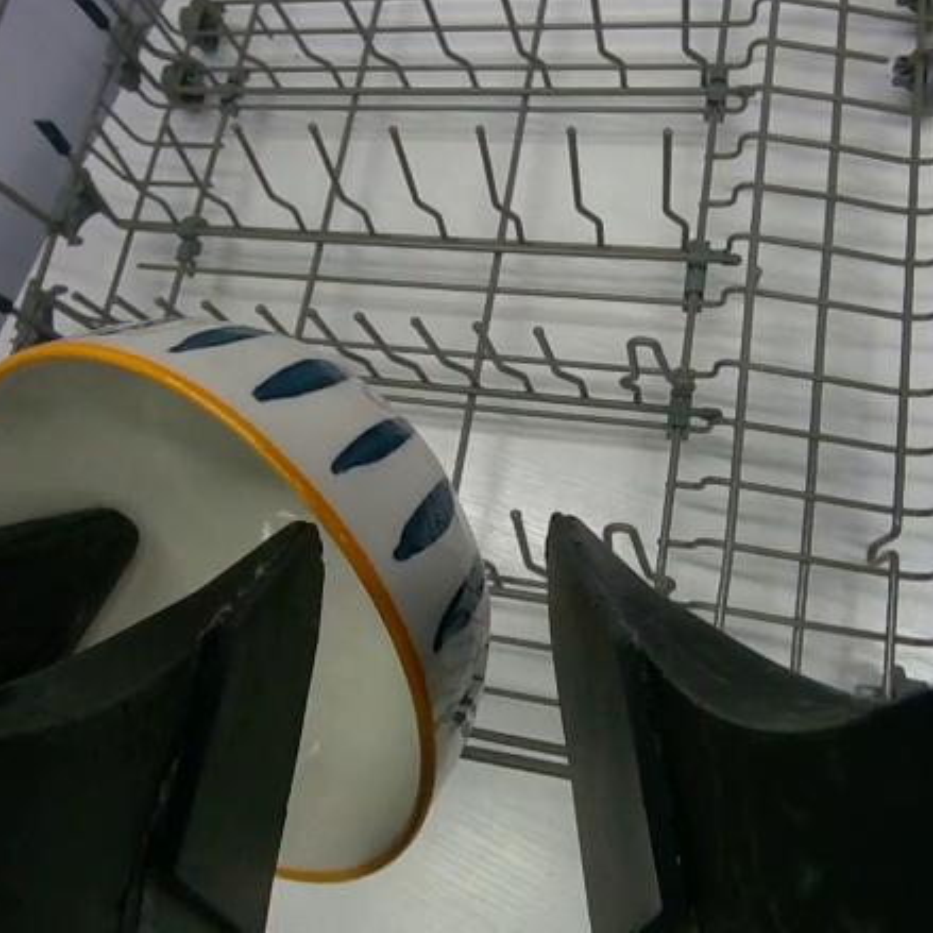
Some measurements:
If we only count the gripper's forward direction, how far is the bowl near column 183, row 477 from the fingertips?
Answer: 3.2 cm
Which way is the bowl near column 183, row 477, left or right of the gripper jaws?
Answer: Left
